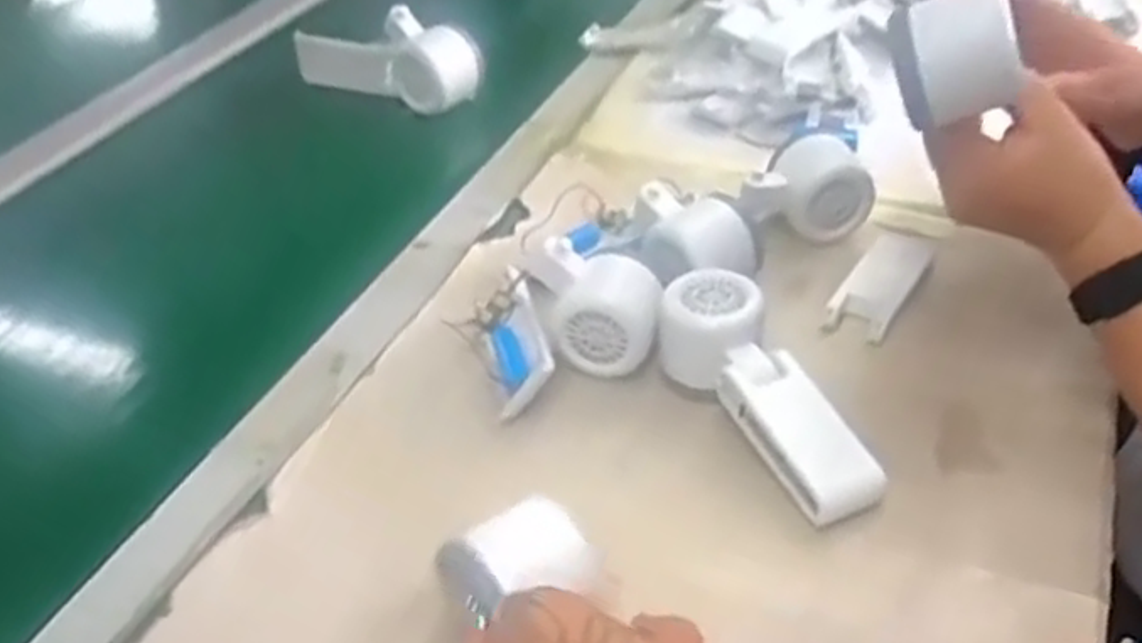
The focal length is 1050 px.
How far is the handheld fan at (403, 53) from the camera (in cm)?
84.9
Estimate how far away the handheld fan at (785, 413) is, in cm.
55.0
